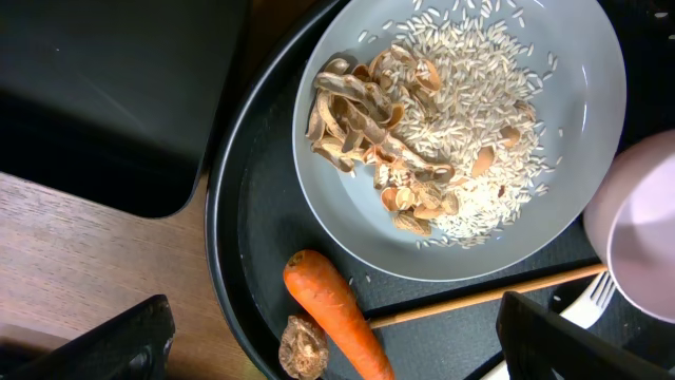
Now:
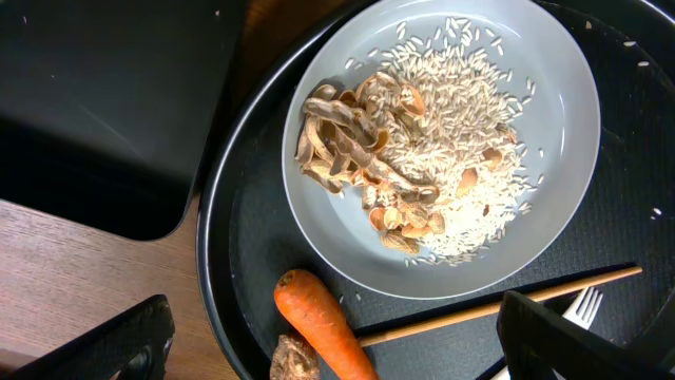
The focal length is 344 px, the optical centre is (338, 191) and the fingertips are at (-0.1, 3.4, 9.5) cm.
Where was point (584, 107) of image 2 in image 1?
[609, 83]
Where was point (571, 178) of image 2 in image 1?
[591, 159]
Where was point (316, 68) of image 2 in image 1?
[328, 41]
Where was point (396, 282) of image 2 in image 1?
[406, 264]
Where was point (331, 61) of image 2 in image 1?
[344, 34]
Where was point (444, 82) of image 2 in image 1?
[461, 57]
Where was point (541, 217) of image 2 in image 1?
[558, 200]
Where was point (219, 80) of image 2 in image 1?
[228, 55]
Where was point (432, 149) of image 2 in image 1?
[448, 126]
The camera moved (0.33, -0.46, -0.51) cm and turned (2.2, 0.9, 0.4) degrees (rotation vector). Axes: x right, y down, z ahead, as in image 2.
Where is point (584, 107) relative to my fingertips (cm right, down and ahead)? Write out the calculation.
In image 1: (609, 83)
Lens distortion: small
With the camera's turn undone = (609, 83) rotated by (-2.2, -0.9, -0.4) degrees = (597, 97)
Disparity in x = 597 - 584 = 13 px
Pixels from centre = 597 - 338 = 259 px
Depth = (focal length × move right - pixels from centre × move ahead) / disparity = (344 × 0.33 - 259 × (-0.51)) / 13 = (113.52 - (-132.09)) / 13 = 245.61 / 13 = 18.9 cm
Right of the camera ≈ 13.7 cm
Down from the camera ≈ -4.7 cm
Offset = (right, down, depth) - fingertips = (13.7, -4.7, 18.9) - (-0.1, 3.4, 9.5) = (13.8, -8.1, 9.4) cm
Between the fingers? no
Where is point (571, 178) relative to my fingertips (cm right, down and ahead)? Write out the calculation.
In image 1: (591, 159)
Lens distortion: small
With the camera's turn undone = (591, 159) rotated by (-2.2, -0.9, -0.4) degrees = (582, 171)
Disparity in x = 582 - 571 = 11 px
Pixels from centre = 582 - 338 = 244 px
Depth = (focal length × move right - pixels from centre × move ahead) / disparity = (344 × 0.33 - 244 × (-0.51)) / 11 = (113.52 - (-124.44)) / 11 = 237.96 / 11 = 21.6 cm
Right of the camera ≈ 14.8 cm
Down from the camera ≈ -0.8 cm
Offset = (right, down, depth) - fingertips = (14.8, -0.8, 21.6) - (-0.1, 3.4, 9.5) = (14.9, -4.2, 12.1) cm
Between the fingers? no
